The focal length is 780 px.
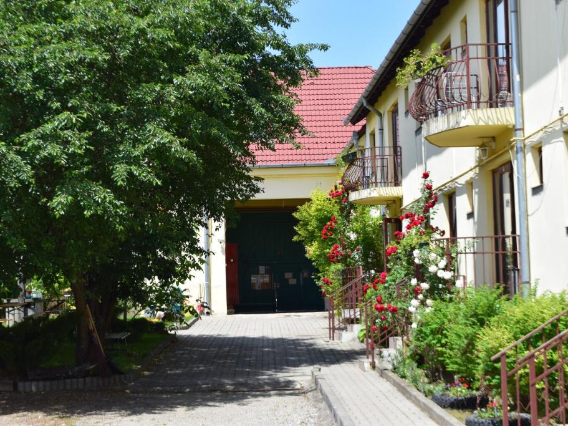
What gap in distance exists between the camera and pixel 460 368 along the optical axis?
29.2 ft

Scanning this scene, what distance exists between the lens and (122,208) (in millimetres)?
10165

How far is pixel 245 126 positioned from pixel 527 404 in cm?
815

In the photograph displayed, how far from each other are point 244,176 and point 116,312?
18.7 feet

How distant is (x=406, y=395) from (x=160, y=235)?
4.67 meters

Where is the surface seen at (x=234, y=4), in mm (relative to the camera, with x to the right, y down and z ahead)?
(-879, -3724, 13824)

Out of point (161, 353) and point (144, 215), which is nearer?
point (144, 215)

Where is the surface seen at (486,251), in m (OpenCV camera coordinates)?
(3.10, 0.59, 11.95)

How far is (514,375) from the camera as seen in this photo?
24.9 feet

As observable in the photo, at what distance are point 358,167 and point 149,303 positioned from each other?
6572 mm

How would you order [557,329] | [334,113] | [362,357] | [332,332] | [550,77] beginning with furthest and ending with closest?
[334,113], [332,332], [362,357], [550,77], [557,329]

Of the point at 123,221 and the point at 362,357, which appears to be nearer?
the point at 123,221

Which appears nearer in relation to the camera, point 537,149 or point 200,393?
point 537,149

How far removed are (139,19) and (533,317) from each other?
6532 millimetres

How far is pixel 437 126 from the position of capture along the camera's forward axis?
37.4 ft

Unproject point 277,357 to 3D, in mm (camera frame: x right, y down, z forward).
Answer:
(-132, 3051, 16437)

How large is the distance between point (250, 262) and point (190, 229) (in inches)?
728

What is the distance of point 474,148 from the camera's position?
1284 centimetres

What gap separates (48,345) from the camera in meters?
12.7

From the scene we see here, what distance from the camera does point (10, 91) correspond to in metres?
10.4

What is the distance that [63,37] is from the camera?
1077 cm

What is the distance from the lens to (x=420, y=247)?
1328cm

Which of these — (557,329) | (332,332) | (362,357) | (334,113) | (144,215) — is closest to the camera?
(557,329)
